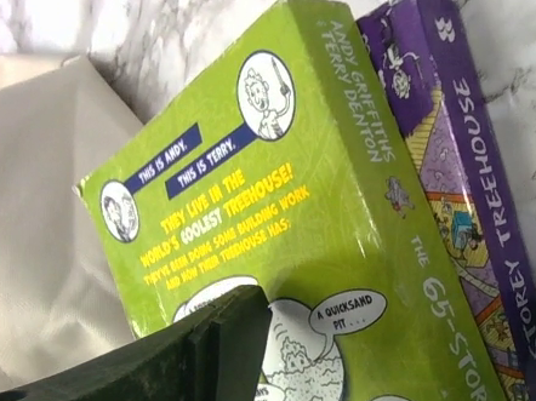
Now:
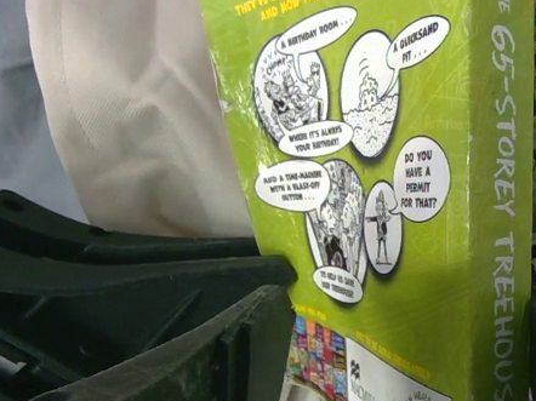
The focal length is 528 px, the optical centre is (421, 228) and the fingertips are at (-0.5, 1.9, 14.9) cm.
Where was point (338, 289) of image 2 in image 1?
out of view
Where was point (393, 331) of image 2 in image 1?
out of view
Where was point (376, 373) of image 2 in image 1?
out of view
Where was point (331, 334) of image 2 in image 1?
out of view
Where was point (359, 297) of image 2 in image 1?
out of view
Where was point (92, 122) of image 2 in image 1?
[4, 351]
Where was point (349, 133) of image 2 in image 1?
[280, 395]
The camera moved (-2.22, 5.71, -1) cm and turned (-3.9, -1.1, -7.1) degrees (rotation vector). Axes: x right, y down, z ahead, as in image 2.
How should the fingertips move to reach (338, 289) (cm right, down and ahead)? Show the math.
Same point in image 1: out of view, so can't triangulate
Estimated depth ≈ 17.5 cm
Right of the camera = (x − centre x) × depth / focal length = (338 − 421) × 17.5 / 528 = -2.8 cm
Down from the camera = (y − centre y) × depth / focal length = (289 − 228) × 17.5 / 528 = 2.0 cm
Offset = (right, down, depth) − fingertips = (-2.8, 2.0, 17.5) − (-0.5, 1.9, 14.9) = (-2.3, 0.1, 2.6) cm
Between the fingers? no
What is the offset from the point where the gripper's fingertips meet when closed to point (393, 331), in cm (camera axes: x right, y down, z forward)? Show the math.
Same point in image 1: out of view, so can't triangulate
Estimated depth ≈ 15.1 cm
Right of the camera = (x − centre x) × depth / focal length = (393 − 421) × 15.1 / 528 = -0.8 cm
Down from the camera = (y − centre y) × depth / focal length = (331 − 228) × 15.1 / 528 = 2.9 cm
Offset = (right, down, depth) − fingertips = (-0.8, 2.9, 15.1) − (-0.5, 1.9, 14.9) = (-0.3, 1.0, 0.2) cm
Between the fingers? yes
